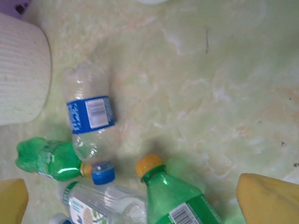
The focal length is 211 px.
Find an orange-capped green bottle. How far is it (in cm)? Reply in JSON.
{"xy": [183, 203], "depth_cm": 18.3}
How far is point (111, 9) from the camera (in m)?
0.305
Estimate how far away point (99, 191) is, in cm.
25.1
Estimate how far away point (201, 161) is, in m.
0.216
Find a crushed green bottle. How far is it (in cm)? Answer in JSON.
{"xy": [49, 161], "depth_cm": 31.0}
